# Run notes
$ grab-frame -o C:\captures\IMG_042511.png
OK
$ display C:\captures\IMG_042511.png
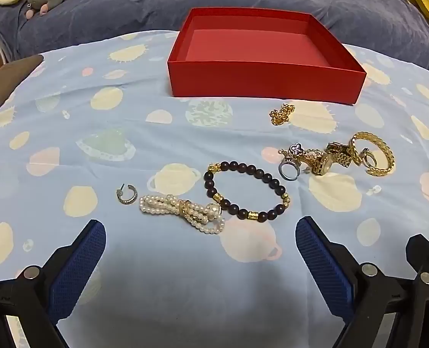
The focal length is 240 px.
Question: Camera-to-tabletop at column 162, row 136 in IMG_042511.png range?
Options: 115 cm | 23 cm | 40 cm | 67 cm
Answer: 23 cm

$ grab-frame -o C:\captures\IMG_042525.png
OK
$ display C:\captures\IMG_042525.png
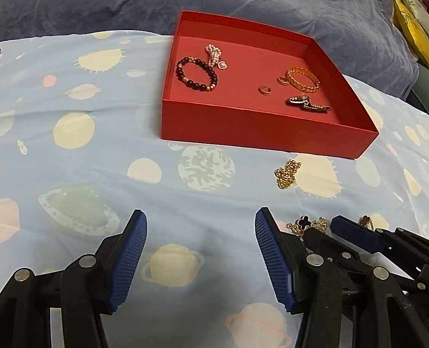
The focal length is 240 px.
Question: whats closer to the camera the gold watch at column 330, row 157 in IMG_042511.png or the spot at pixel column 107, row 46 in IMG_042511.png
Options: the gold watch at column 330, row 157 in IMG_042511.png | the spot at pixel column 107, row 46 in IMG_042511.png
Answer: the gold watch at column 330, row 157 in IMG_042511.png

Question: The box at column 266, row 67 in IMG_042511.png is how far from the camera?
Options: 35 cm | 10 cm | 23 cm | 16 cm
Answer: 23 cm

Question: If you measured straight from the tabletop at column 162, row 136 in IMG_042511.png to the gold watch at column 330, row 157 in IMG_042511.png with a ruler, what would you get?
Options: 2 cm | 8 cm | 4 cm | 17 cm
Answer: 17 cm

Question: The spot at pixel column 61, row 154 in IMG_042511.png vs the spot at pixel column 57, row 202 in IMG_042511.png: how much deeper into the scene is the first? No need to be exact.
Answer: 3 cm.

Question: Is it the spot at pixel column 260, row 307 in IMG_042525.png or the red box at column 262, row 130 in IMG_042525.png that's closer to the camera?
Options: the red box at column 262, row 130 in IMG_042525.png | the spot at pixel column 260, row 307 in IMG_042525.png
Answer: the spot at pixel column 260, row 307 in IMG_042525.png

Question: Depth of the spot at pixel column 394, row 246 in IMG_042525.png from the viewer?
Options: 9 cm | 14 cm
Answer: 14 cm

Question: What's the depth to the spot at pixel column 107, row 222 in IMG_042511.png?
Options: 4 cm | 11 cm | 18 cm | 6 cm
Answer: 18 cm

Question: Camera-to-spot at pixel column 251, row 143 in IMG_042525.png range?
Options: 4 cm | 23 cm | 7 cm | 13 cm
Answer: 23 cm

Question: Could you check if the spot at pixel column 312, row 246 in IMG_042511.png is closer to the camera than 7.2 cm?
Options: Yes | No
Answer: No

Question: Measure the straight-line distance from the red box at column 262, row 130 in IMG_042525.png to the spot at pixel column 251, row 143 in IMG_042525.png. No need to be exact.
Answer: 2 cm.

